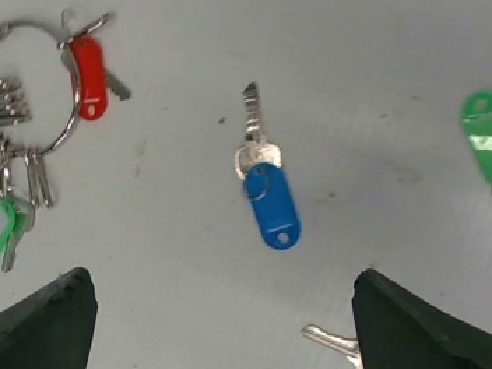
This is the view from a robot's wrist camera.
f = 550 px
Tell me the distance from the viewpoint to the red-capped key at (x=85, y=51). 31.9 cm
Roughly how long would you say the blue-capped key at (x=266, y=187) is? 4.8 cm
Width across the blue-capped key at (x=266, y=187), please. 2.2 cm
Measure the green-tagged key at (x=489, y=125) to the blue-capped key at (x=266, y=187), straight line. 11.3 cm
